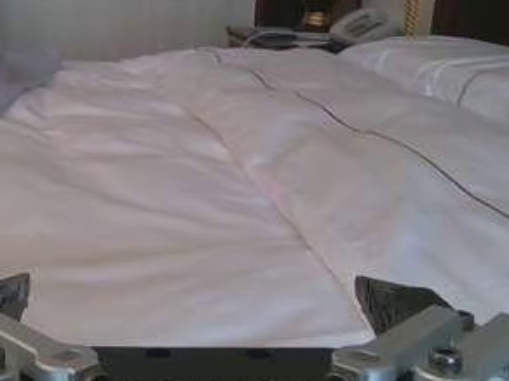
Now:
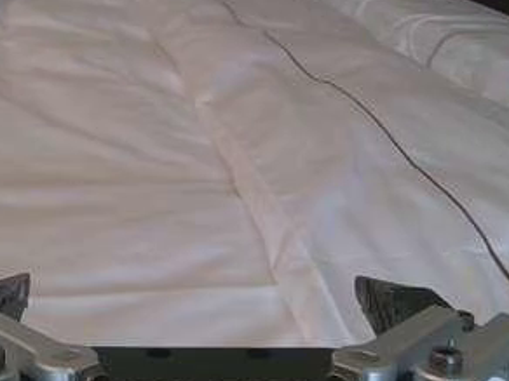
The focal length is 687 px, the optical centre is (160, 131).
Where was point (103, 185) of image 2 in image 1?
[176, 253]
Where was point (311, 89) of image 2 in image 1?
[356, 140]
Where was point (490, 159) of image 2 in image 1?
out of view
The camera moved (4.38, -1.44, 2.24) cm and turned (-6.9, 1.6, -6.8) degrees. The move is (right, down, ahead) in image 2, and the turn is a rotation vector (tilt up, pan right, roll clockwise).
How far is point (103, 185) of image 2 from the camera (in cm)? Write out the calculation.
Same point in image 1: (176, 253)
Lens distortion: small
With the camera's turn undone = (176, 253) rotated by (6.9, -1.6, 6.8) degrees = (147, 169)
Disparity in x = 147 - 103 = 44 px
Pixels from centre = 147 - 160 = -13 px
Depth = (focal length × move right - pixels from centre × move ahead) / disparity = (687 × 4.38 - (-13) × 2.24) / 44 = (3009.06 - (-29.12)) / 44 = 3038.18 / 44 = 69.0 cm
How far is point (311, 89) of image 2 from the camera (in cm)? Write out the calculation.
Same point in image 1: (356, 140)
Lens distortion: small
With the camera's turn undone = (356, 140) rotated by (6.9, -1.6, 6.8) degrees = (339, 79)
Disparity in x = 339 - 311 = 28 px
Pixels from centre = 339 - 160 = 179 px
Depth = (focal length × move right - pixels from centre × move ahead) / disparity = (687 × 4.38 - 179 × 2.24) / 28 = (3009.06 - 400.96) / 28 = 2608.1 / 28 = 93.1 cm
